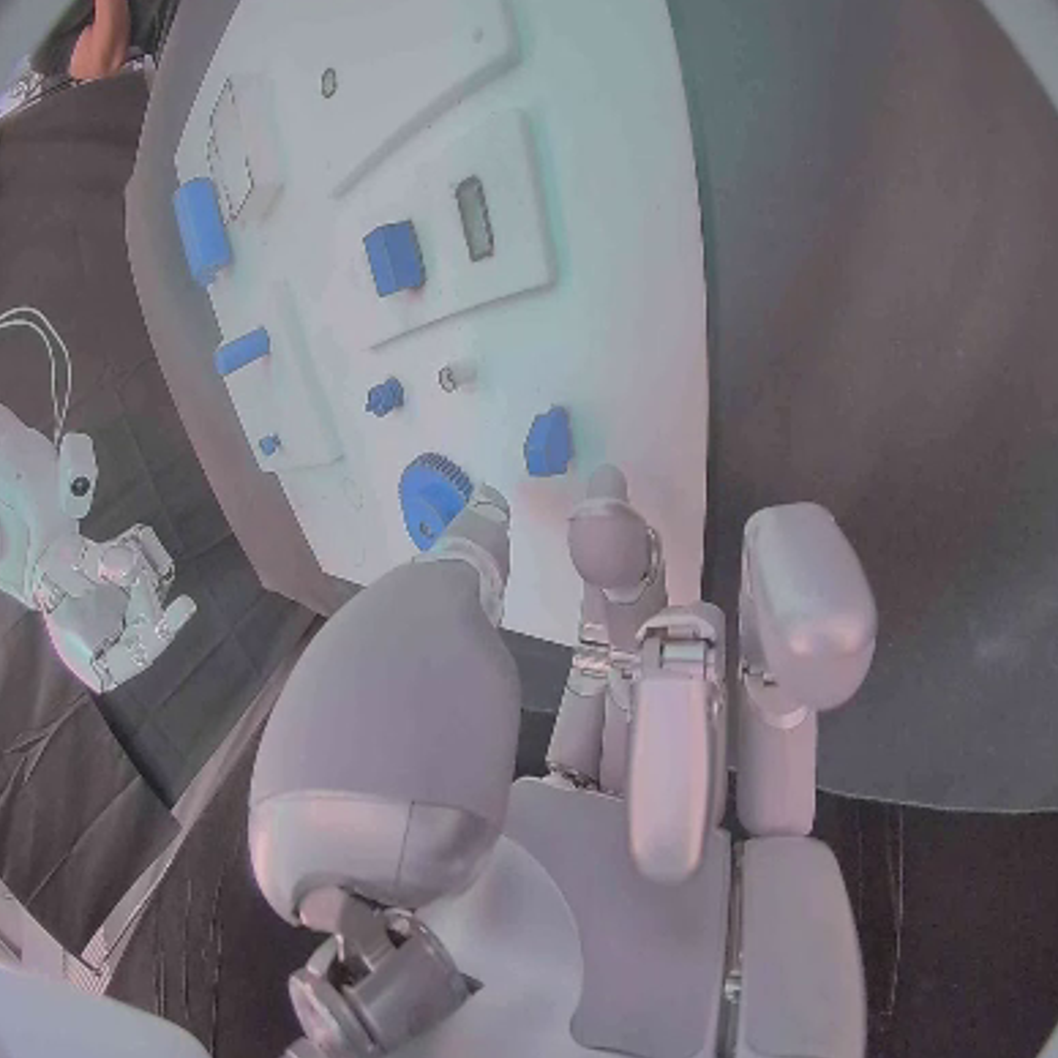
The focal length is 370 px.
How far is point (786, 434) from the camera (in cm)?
11.3
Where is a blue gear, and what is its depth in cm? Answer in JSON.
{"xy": [434, 489], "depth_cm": 19.5}
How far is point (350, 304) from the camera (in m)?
0.165
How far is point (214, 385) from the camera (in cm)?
31.9
